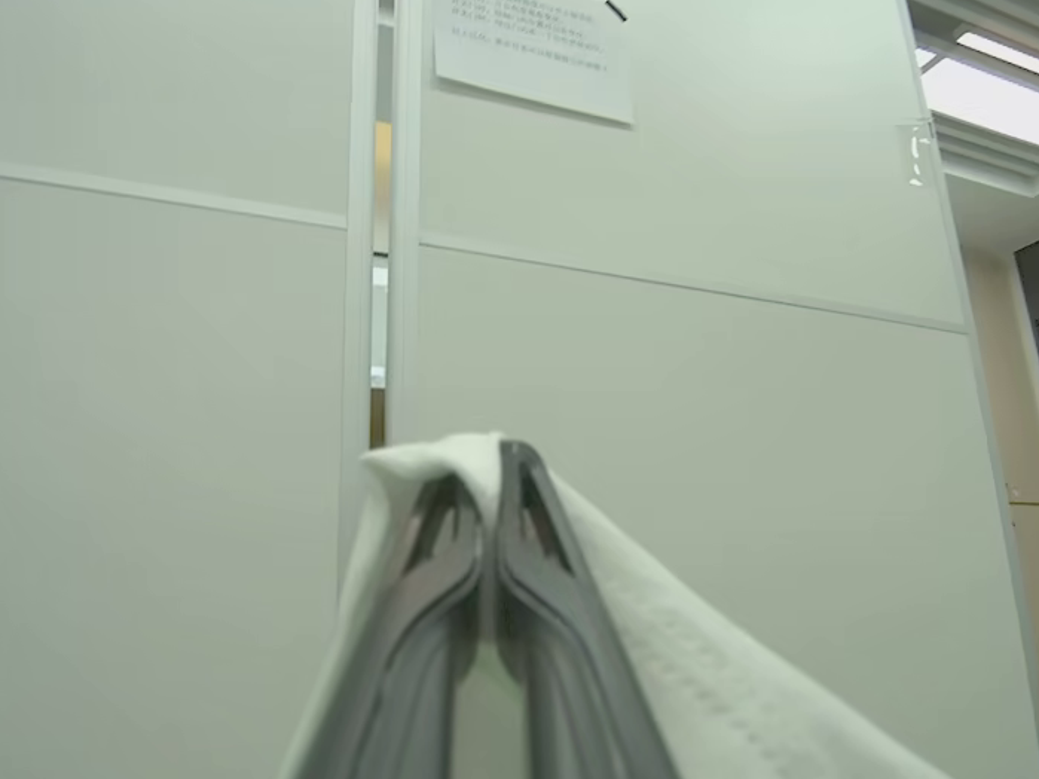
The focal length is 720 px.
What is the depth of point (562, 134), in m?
1.006
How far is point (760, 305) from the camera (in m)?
1.059
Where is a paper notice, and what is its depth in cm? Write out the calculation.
Pixel: (531, 45)
Opposite edges: (426, 11), (624, 66)
Size in pixels = √((624 − 426)² + (66 − 11)²) = 205 px
Actual size ≈ 30.5 cm
Distance from the camera = focal length × actual size / size in pixels = 720 × 30.5 / 205 = 107.1 cm
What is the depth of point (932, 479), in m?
1.088
